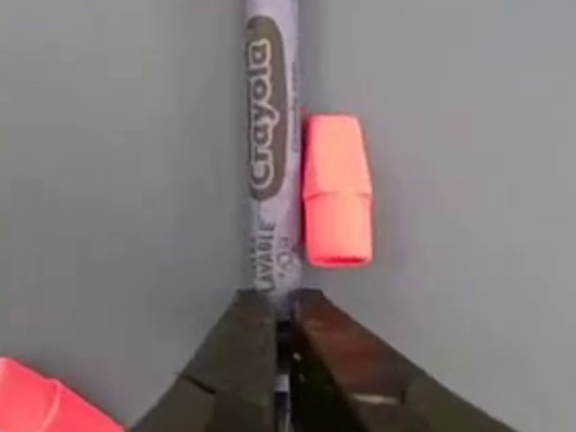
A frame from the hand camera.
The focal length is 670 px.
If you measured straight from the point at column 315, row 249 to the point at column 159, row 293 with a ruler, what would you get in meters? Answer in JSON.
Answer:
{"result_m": 0.027}
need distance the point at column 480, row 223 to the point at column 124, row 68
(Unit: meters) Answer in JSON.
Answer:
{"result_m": 0.066}
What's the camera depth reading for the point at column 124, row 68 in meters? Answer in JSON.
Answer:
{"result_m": 0.108}
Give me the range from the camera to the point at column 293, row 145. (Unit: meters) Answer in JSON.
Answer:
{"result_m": 0.106}
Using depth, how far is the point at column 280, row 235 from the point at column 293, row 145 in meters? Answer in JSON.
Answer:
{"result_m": 0.014}
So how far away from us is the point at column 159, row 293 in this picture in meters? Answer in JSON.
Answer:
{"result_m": 0.111}
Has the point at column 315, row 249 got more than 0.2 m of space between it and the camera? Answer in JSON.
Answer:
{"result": false}
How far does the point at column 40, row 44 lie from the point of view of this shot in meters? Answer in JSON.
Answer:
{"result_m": 0.106}
